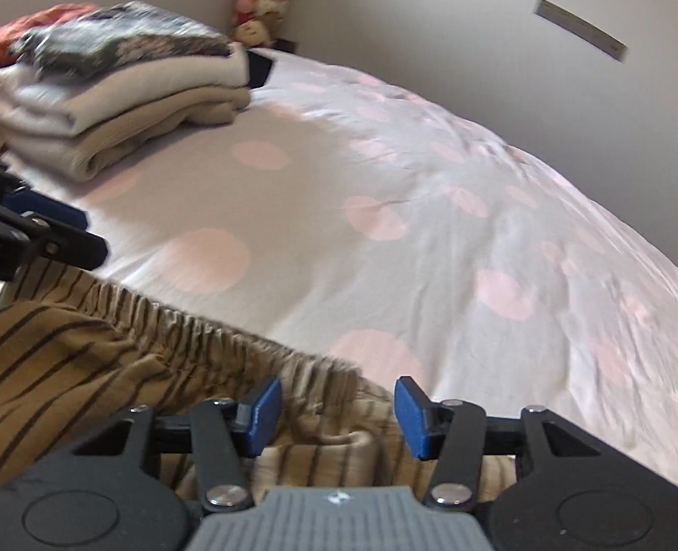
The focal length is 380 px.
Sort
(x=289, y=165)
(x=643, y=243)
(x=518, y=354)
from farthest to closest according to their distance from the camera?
(x=643, y=243) → (x=289, y=165) → (x=518, y=354)

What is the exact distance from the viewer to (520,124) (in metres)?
1.432

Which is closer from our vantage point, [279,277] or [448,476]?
[448,476]

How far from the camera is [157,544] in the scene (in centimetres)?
4.0

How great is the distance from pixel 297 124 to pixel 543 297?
1.281 feet

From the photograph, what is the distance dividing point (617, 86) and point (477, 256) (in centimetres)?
148.6

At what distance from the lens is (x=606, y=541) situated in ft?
0.117

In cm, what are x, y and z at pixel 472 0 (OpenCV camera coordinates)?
(56.8, -119.4, 126.3)

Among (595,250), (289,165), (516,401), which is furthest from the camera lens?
(595,250)

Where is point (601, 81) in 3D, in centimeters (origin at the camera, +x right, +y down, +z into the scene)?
(108.9, -82.7, 116.9)

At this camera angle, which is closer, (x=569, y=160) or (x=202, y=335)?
(x=202, y=335)

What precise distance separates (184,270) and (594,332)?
0.404 meters

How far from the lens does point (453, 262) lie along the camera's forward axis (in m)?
0.359

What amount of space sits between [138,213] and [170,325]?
6.54 inches

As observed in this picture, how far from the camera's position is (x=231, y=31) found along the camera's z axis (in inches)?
64.36

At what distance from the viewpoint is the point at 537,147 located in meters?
1.440

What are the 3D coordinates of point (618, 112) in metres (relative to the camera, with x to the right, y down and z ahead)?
(1.167, -0.705, 1.180)

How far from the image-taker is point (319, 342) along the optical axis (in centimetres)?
24.4

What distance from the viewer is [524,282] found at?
0.376 m

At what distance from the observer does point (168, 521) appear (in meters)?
0.045

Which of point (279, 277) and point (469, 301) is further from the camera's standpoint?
point (469, 301)

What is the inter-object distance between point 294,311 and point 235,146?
0.809ft

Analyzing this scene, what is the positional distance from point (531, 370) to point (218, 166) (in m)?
0.352
